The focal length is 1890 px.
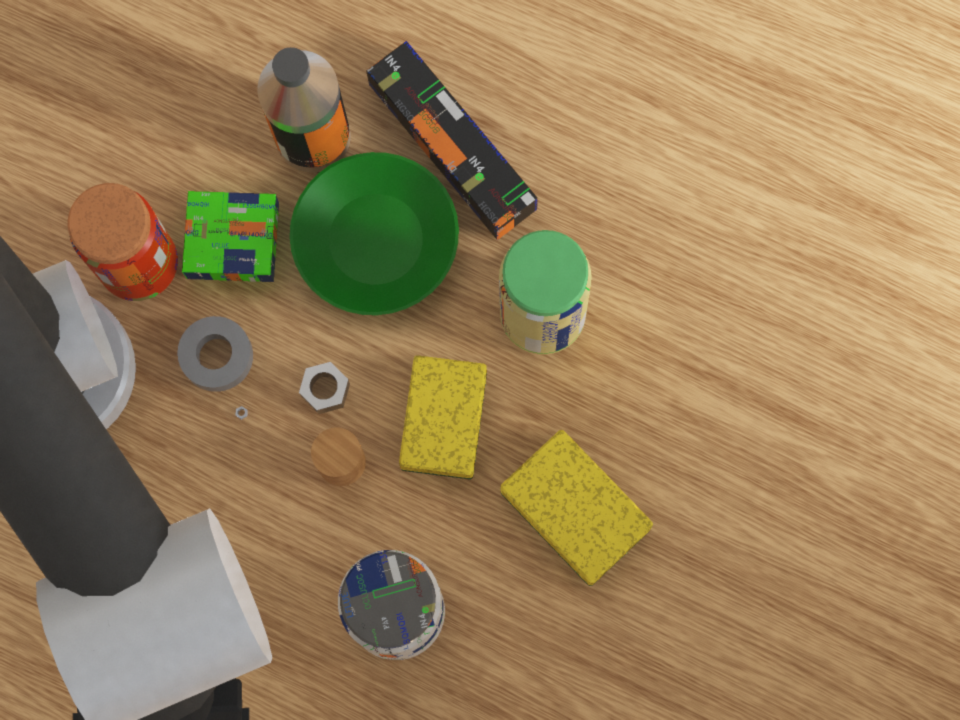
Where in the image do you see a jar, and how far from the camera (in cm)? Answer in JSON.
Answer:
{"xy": [122, 241], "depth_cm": 156.1}

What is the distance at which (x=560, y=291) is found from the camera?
1528 mm

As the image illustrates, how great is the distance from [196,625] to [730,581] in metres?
0.61

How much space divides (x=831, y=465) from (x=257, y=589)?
1.674ft

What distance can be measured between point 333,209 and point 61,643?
64.3 centimetres

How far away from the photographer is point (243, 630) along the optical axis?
1155mm

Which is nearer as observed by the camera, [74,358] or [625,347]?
[74,358]

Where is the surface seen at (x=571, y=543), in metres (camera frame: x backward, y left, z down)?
(-1.602, -0.078, 0.156)

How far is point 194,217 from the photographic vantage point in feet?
5.50

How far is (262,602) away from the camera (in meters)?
1.63

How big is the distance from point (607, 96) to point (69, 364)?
54.6 centimetres

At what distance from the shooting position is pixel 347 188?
1.70m

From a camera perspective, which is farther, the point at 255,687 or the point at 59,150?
the point at 59,150

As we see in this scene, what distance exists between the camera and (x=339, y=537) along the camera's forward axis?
5.380 ft

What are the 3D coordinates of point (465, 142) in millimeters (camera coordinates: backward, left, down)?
(-1674, 13, -193)

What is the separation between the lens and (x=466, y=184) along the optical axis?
166.6cm

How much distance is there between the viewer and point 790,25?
173.3cm
